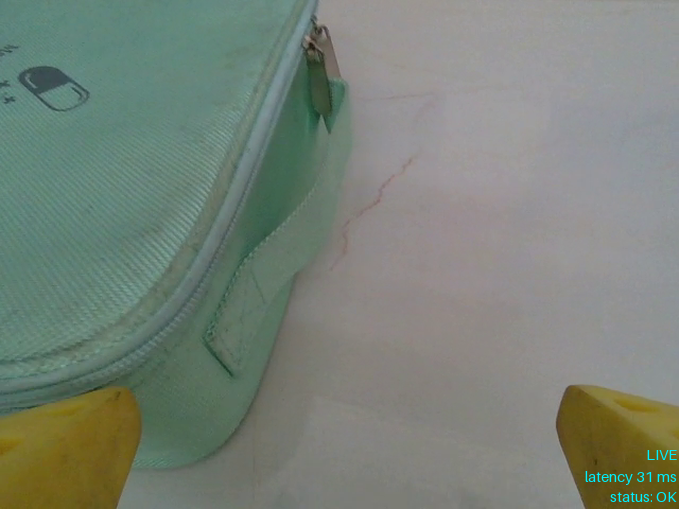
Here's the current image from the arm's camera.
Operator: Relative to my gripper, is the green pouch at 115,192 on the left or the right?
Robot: left
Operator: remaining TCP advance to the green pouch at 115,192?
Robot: about 6.0 cm
